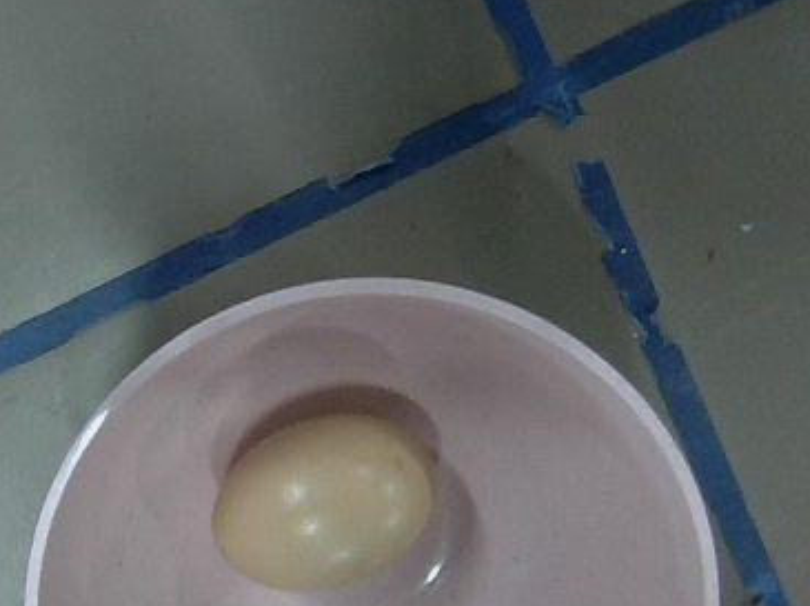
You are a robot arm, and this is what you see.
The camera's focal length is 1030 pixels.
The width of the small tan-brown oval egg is 0.052 meters.
